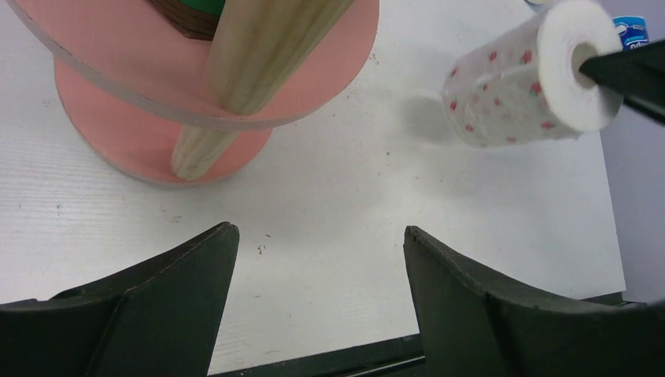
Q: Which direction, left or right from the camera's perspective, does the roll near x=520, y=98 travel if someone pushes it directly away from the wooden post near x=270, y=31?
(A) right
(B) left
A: A
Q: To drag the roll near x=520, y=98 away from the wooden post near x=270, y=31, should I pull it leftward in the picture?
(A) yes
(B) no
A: B
